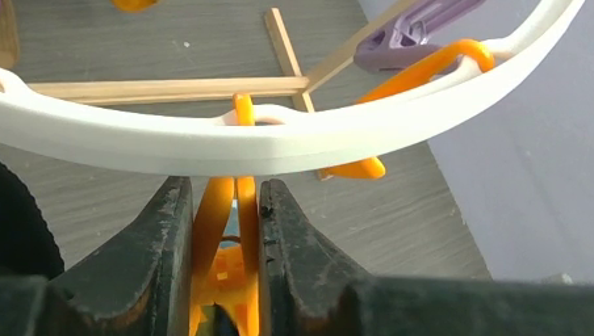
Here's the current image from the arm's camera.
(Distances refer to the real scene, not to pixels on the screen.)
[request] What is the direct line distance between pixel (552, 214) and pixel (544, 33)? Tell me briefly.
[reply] The distance is about 78.6 centimeters.
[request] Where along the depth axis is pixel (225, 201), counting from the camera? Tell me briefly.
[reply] 12.3 centimeters.
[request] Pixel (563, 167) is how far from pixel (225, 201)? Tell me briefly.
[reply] About 81.5 centimeters apart.
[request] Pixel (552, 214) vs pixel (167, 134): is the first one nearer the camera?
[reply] Nope
